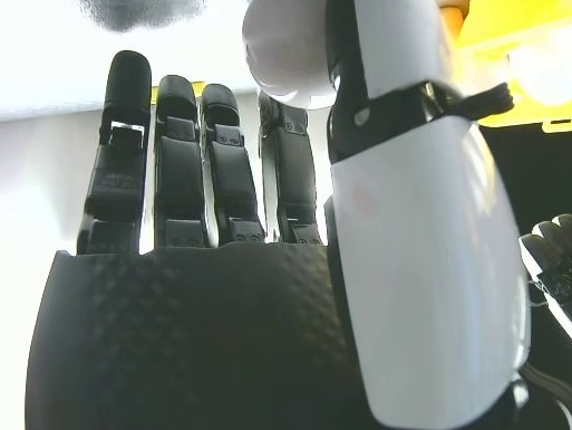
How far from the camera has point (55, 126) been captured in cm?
34.4

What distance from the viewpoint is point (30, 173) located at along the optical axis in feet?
1.126

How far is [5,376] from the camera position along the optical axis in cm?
35.3

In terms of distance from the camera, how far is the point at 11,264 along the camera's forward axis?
0.348 meters

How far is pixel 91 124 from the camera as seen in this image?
0.355m

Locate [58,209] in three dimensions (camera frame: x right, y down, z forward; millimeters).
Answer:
(-223, -5, 356)

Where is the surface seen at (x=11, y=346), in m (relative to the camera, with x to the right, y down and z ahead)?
(-0.269, 0.129, 0.353)

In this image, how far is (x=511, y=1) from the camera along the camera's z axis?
11.6cm

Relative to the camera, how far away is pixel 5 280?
0.347 m

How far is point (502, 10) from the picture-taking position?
0.118 meters

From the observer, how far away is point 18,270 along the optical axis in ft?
1.148

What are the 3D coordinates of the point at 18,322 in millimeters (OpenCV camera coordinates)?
(-262, 105, 354)
